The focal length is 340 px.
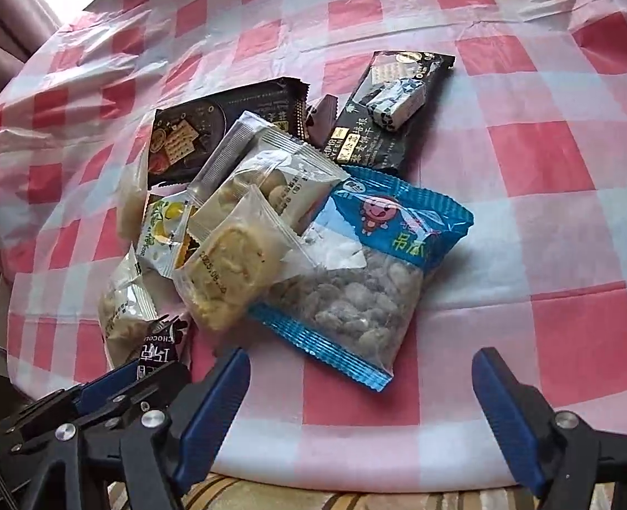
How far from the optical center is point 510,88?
0.616 feet

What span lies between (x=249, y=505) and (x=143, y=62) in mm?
522

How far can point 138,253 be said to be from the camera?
21.0cm

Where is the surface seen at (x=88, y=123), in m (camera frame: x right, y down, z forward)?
(-0.326, -0.183, 0.381)

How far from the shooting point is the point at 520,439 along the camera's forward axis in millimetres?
62

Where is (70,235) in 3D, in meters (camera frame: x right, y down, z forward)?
(-0.281, -0.023, 0.318)

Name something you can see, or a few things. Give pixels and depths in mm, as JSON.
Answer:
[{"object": "blue snack bag", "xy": [373, 268], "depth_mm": 150}]

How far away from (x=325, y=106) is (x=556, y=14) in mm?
235

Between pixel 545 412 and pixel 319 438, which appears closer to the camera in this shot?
pixel 545 412

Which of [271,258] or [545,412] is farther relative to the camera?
[271,258]

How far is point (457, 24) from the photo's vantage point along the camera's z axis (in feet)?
0.761

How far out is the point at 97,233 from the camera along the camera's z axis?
291 mm

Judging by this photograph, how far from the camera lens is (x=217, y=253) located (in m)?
0.169

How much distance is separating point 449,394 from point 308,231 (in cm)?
10.5

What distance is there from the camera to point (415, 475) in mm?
121

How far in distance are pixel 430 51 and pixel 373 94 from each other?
8.5 centimetres

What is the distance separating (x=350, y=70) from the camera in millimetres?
249

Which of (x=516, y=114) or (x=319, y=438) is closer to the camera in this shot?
(x=319, y=438)
